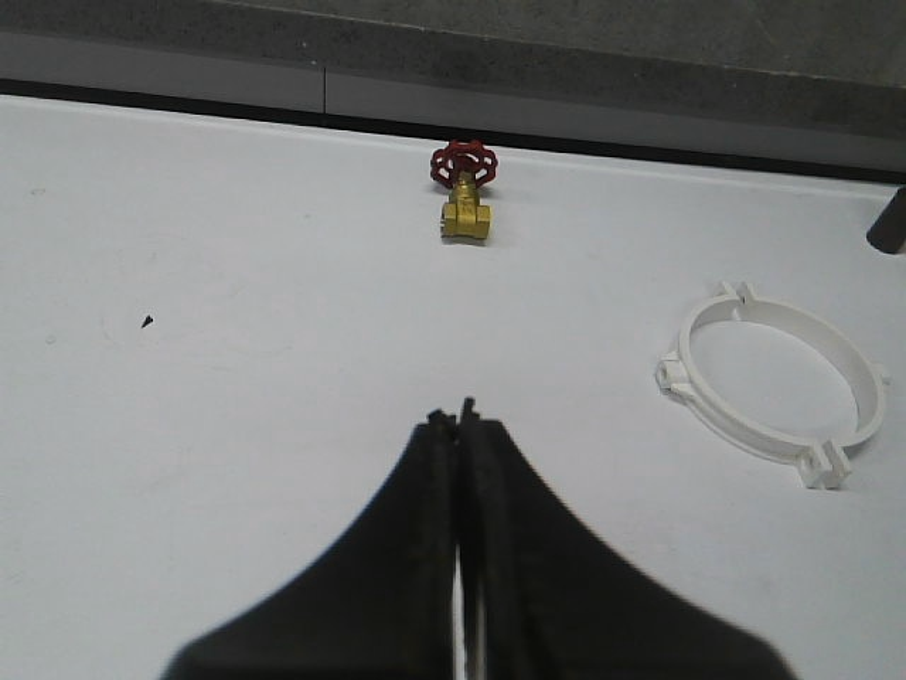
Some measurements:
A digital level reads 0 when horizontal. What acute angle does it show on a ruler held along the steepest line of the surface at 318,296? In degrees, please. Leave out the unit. 0
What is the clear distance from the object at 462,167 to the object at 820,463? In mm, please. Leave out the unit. 148
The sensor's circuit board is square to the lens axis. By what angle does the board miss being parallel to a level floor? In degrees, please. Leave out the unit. 42
